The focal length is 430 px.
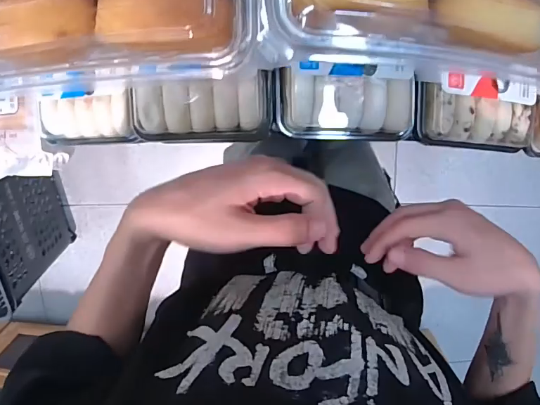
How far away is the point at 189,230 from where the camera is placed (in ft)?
0.872

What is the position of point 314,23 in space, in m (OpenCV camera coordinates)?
(0.019, -0.069, 0.157)

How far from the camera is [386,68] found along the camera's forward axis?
0.424 meters

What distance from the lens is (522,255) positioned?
0.972 ft

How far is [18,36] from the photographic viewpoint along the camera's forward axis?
0.155 meters

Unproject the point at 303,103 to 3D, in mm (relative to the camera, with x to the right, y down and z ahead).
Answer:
(36, -103, 443)

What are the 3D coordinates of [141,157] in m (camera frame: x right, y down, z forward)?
(-0.364, -0.131, 1.193)

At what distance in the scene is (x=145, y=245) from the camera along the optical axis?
0.288 m

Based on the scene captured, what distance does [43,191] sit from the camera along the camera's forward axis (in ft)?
3.632

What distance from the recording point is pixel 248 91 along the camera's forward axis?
44.3cm

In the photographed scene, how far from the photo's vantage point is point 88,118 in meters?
0.526

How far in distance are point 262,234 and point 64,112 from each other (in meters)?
0.403

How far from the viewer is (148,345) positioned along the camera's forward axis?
0.290 meters
